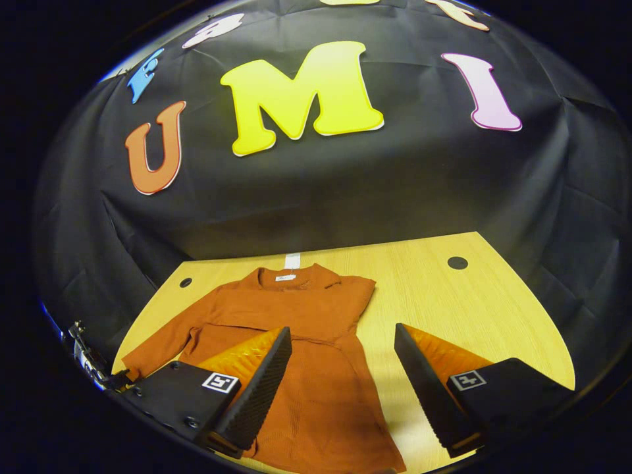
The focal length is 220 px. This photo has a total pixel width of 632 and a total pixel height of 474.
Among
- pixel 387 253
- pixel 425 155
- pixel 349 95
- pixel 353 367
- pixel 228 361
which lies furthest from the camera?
pixel 387 253

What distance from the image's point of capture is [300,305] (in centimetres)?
43.7

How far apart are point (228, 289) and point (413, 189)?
0.578 metres

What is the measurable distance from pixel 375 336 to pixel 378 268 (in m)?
0.227

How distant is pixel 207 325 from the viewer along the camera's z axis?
1.400 ft

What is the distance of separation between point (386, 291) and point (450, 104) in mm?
540

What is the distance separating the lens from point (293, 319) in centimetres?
40.3

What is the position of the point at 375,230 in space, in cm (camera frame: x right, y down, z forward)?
(16.9, -2.3, 58.3)

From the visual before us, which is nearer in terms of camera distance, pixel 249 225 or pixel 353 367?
pixel 353 367

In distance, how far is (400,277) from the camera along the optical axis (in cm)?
47.5

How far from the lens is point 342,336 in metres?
0.345

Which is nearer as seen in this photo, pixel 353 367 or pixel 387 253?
pixel 353 367

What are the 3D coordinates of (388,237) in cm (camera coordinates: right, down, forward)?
(21.8, 0.3, 60.5)

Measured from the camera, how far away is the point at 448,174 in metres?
0.436

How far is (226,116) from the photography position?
16.44 inches

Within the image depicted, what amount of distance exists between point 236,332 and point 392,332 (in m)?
0.331

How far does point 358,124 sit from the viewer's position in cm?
39.7

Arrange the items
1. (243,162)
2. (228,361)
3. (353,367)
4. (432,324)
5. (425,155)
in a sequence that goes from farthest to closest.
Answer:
1. (243,162)
2. (425,155)
3. (432,324)
4. (353,367)
5. (228,361)

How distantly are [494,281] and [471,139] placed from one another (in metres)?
0.405

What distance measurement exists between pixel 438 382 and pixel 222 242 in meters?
0.707

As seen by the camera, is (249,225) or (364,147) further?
(249,225)

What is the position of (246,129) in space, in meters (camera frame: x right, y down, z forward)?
(-0.177, -0.294, 0.431)

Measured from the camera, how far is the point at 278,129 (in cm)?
42.5
